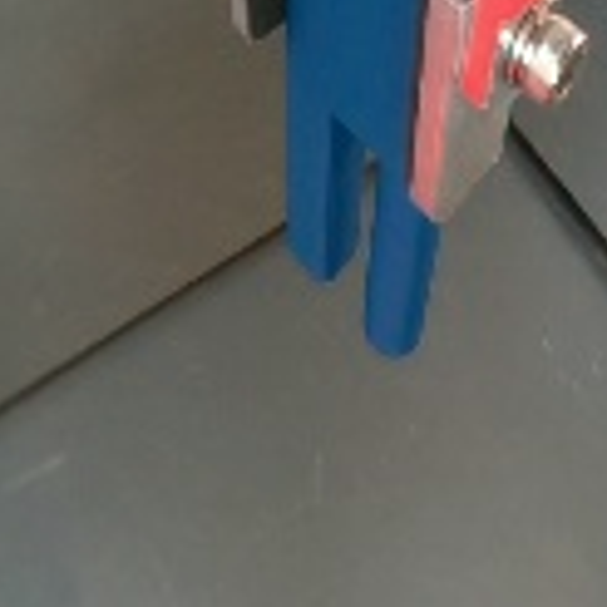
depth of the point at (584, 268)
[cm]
About 39.5 centimetres

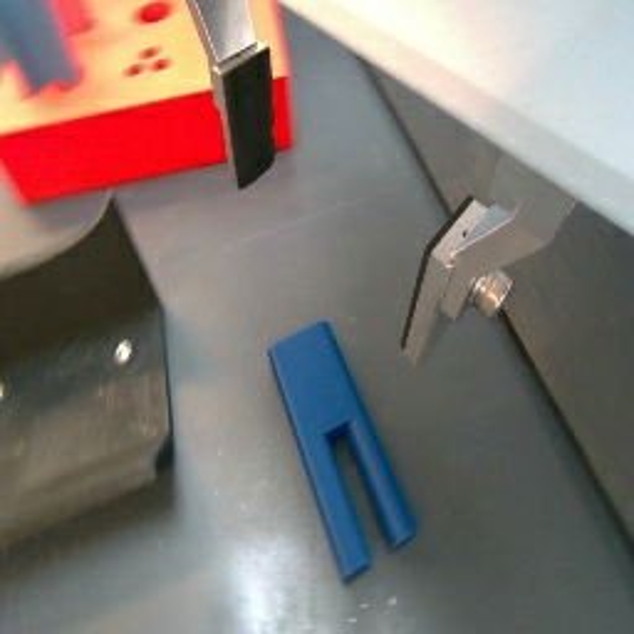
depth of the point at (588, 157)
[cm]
About 5.5 centimetres

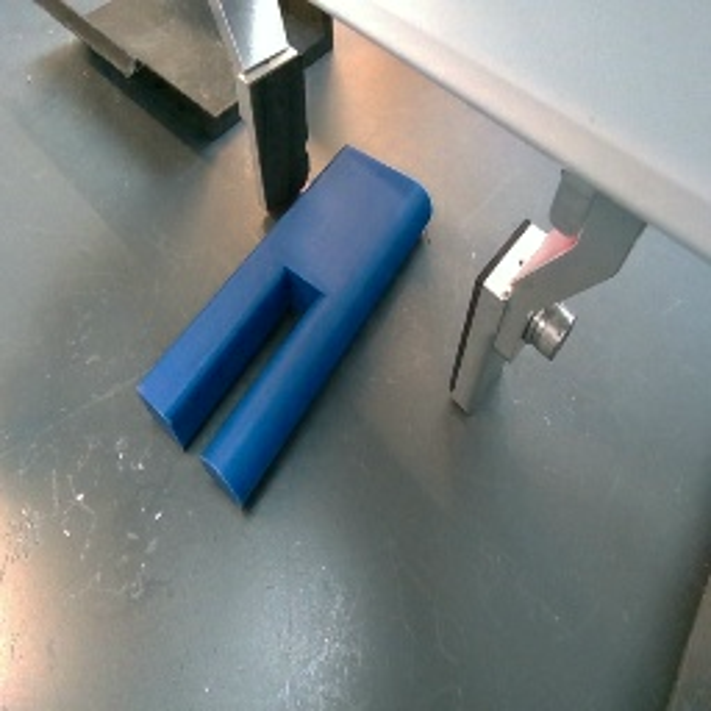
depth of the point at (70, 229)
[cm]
About 17.2 centimetres

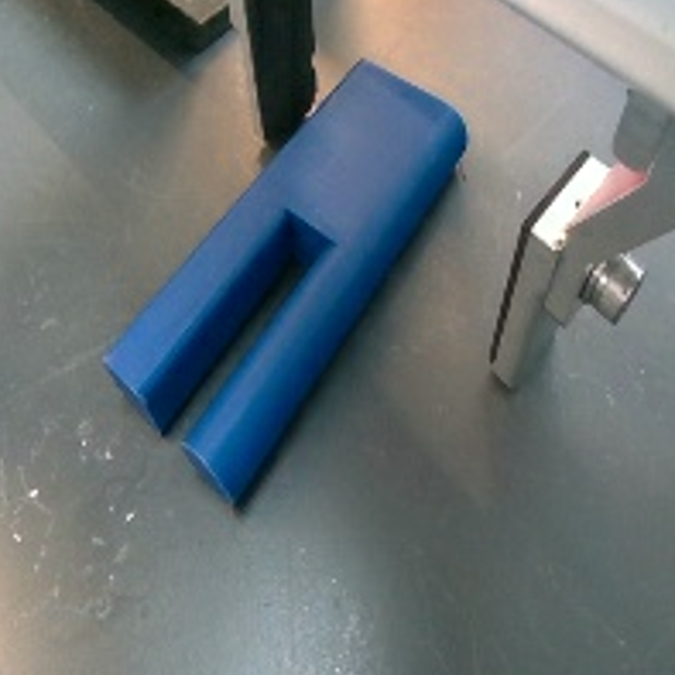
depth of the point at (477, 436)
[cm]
About 12.3 centimetres

